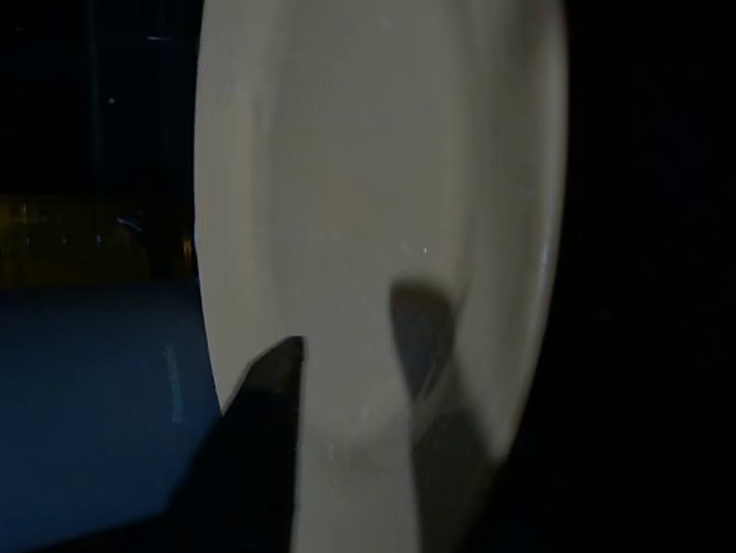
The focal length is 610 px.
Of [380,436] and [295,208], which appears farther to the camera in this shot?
[295,208]

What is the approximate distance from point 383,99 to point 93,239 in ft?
0.987

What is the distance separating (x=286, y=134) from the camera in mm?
197

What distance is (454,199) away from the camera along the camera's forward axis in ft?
0.400

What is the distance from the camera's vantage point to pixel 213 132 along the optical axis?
21.6 centimetres

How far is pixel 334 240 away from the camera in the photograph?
172mm

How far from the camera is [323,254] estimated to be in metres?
0.178

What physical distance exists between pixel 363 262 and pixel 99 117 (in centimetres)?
36.5

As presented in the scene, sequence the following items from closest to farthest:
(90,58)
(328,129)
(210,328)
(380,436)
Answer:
(380,436) < (328,129) < (210,328) < (90,58)

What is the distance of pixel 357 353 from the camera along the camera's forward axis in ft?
0.516

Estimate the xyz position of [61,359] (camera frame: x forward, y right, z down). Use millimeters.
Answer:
(241, -126, 34)

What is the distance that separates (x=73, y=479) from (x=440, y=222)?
210 millimetres

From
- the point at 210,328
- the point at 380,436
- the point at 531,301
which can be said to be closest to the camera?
the point at 531,301

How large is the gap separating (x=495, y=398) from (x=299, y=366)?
3.4 cm

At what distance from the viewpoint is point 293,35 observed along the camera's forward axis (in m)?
0.186

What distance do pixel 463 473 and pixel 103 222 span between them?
0.354 metres

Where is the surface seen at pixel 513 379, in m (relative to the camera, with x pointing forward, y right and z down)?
(0.081, 0.019, 0.014)

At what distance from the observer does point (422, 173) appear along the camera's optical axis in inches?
5.18

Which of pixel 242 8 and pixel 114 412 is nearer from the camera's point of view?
pixel 242 8

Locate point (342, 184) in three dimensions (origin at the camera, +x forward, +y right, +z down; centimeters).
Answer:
(16.6, -0.7, -2.5)

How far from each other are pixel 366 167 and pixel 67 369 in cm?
16.6

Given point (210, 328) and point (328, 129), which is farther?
point (210, 328)

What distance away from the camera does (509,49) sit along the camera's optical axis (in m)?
0.088
